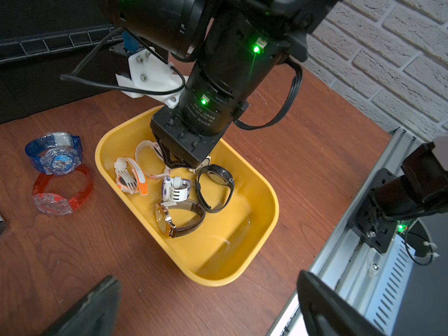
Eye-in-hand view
Prompt: For the storage box seen at (219,279) to end up at the blue watch seen at (57,157), does it shift right or left?
Response: Left.

Prompt: Compared with the blue watch seen at (57,157), is the storage box seen at (219,279) down or up in the picture?
Response: Down.

